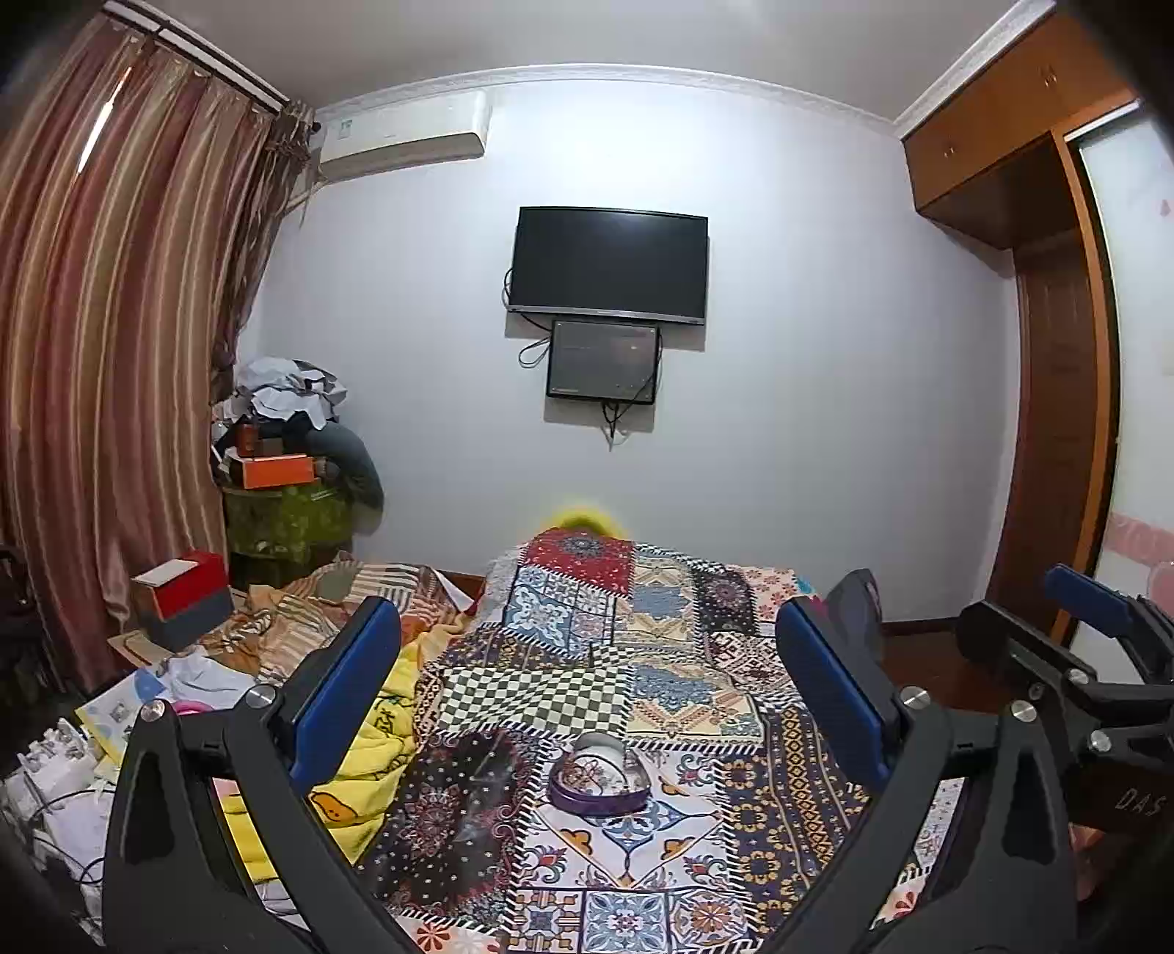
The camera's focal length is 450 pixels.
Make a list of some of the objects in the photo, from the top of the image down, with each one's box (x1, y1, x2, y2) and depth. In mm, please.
- white air conditioner: [319, 90, 490, 181]; 1420 mm
- black flat-screen television: [508, 207, 708, 324]; 1541 mm
- small black monitor: [547, 320, 660, 404]; 1598 mm
- orange box: [230, 454, 316, 489]; 1278 mm
- yellow blanket: [221, 643, 419, 882]; 363 mm
- purple belt: [548, 732, 651, 817]; 381 mm

